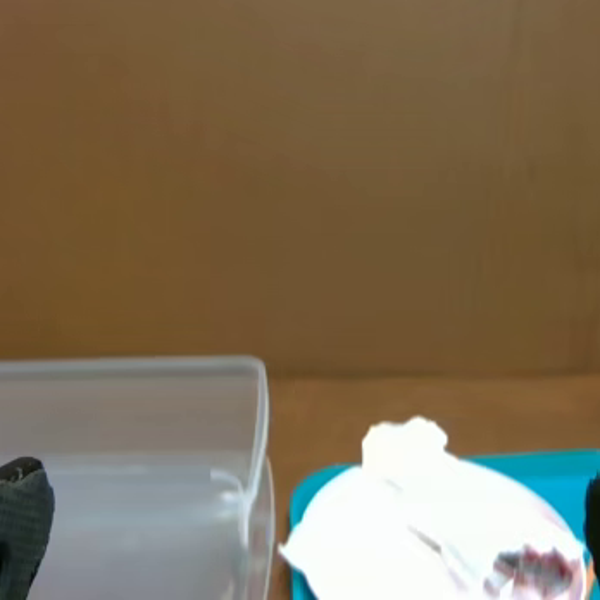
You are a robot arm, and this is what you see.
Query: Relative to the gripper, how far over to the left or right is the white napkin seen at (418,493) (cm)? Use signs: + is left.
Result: -6.9
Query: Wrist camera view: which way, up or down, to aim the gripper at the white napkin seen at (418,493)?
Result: down
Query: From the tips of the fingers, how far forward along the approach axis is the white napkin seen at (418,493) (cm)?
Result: 22.8
